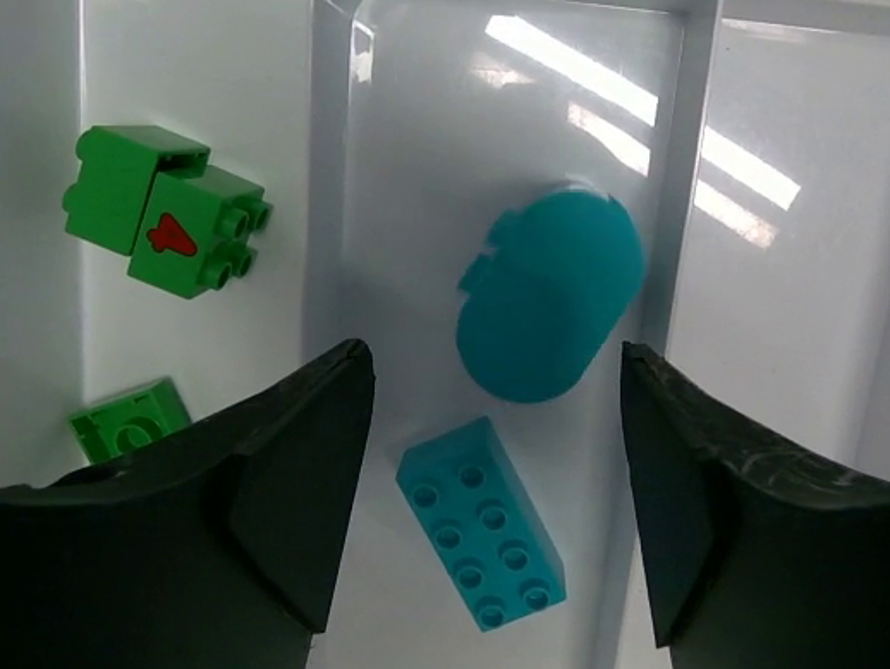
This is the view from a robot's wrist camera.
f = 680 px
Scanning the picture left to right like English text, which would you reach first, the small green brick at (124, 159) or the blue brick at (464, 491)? the small green brick
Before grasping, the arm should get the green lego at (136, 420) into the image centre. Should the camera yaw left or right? left
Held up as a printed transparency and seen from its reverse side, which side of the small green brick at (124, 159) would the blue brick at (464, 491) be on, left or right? left
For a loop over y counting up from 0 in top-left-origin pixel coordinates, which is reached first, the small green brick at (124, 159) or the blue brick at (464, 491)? the small green brick
